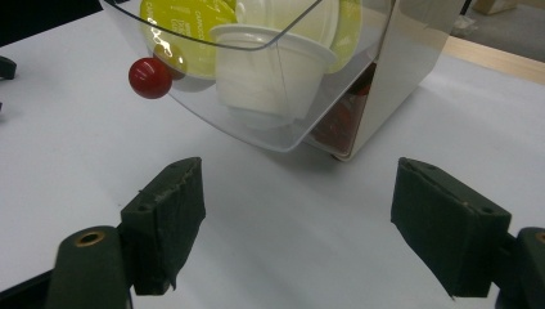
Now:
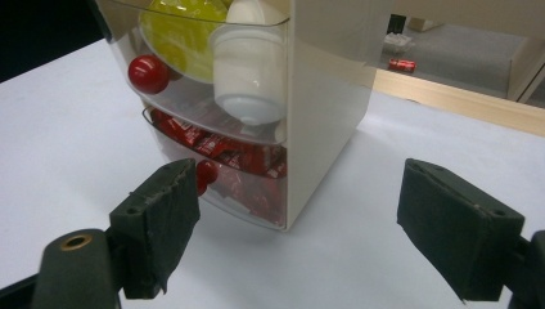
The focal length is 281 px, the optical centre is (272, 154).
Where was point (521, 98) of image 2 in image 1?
out of view
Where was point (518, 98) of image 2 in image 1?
out of view
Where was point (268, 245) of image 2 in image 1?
[325, 174]
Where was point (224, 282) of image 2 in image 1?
[283, 199]
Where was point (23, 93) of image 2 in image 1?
[101, 24]
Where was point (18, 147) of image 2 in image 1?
[99, 69]
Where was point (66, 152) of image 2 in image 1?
hidden
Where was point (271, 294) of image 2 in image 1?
[327, 214]
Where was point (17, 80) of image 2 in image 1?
[95, 13]
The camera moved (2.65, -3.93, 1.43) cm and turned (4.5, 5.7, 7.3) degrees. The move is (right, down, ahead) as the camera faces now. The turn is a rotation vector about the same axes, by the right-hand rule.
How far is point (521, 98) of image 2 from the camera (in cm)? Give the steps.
Match in image 1: out of view, so can't triangulate
Estimated depth ≈ 134.6 cm
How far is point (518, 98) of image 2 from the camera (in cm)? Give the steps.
Match in image 1: out of view, so can't triangulate
Estimated depth ≈ 135.0 cm
